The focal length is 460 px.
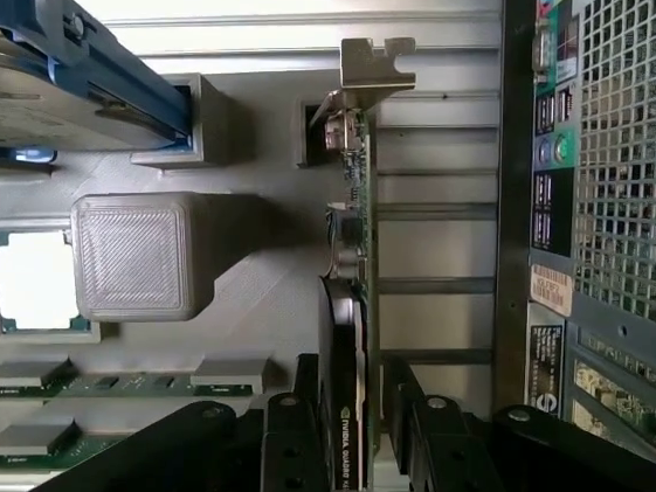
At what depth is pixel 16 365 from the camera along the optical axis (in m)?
0.237

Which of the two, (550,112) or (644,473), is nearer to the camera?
(644,473)

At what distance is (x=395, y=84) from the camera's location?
0.115 m

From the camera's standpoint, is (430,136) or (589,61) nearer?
(589,61)

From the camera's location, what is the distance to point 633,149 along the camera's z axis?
0.497 ft

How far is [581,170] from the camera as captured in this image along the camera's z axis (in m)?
0.182

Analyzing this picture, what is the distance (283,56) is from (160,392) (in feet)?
0.595

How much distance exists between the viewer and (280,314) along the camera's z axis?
243 millimetres

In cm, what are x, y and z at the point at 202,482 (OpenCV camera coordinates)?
(-2.6, 4.9, 9.4)

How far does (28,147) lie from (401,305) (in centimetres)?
20.3

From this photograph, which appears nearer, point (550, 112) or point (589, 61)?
point (589, 61)

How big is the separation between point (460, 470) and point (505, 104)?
18.6cm

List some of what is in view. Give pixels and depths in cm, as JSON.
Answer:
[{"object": "hard drive", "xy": [22, 95], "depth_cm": 12.1}, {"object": "gpu", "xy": [352, 235], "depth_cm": 17.1}]

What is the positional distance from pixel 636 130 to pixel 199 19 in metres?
0.204

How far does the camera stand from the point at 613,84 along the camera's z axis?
16.1 centimetres

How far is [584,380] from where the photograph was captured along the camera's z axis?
0.220m

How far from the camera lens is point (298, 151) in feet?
0.656

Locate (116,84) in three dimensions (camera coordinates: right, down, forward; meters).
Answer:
(-0.062, -0.047, 0.131)
